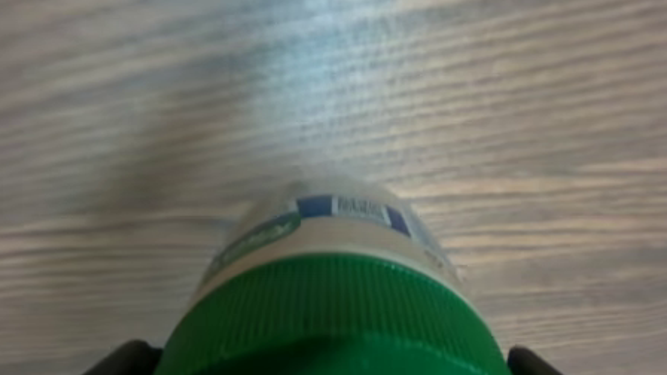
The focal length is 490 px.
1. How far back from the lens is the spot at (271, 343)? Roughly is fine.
roughly 6 cm
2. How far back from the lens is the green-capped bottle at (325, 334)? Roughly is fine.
roughly 7 cm
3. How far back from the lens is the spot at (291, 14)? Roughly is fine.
roughly 24 cm
